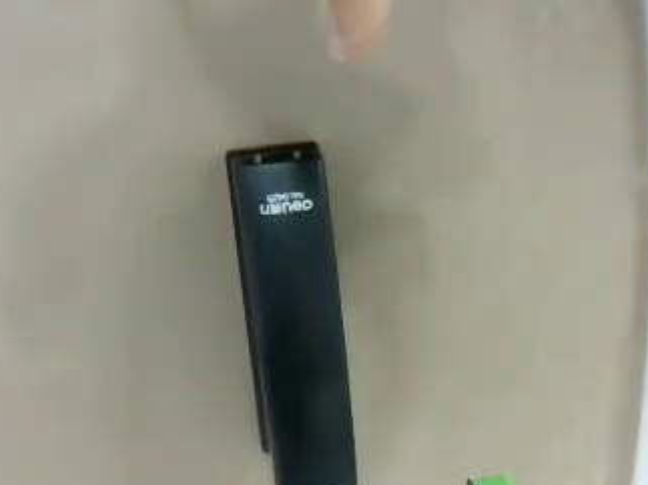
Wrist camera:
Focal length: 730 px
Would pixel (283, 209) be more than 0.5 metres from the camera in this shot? nope
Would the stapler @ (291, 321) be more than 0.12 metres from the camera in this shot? yep
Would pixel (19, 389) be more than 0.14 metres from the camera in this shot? yep
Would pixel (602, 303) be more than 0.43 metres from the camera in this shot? nope
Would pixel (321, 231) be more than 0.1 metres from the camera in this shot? yep
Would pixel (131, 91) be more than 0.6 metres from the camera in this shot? nope
